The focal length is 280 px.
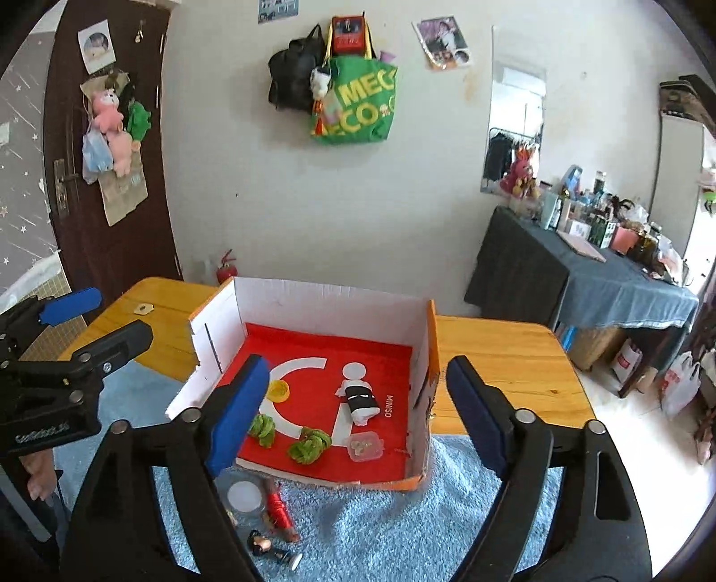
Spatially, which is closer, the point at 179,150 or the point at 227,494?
the point at 227,494

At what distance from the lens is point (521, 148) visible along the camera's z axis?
994mm

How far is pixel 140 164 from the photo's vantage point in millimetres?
998

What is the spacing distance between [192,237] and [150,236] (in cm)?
27.2

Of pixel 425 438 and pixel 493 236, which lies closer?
pixel 425 438

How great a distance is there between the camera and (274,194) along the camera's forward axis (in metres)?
1.255

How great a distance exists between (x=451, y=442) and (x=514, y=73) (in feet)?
4.592

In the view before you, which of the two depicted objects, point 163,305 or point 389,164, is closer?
point 163,305

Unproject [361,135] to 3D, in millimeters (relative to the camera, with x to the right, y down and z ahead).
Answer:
(25, -602, 987)

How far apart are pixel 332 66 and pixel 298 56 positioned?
0.152 m

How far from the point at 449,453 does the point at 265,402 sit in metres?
0.227

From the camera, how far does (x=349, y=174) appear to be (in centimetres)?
117.4

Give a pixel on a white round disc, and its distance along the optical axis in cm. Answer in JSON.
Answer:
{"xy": [245, 495], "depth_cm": 19.6}

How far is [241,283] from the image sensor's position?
0.365m

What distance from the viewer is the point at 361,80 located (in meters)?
0.850

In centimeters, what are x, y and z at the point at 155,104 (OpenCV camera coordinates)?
(-108.6, -99.2, 95.0)

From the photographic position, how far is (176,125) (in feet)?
3.527

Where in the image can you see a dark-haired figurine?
(269, 549)

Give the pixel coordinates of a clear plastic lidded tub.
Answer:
(366,446)

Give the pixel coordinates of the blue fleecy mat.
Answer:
(381, 528)

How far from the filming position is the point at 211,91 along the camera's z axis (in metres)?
0.983
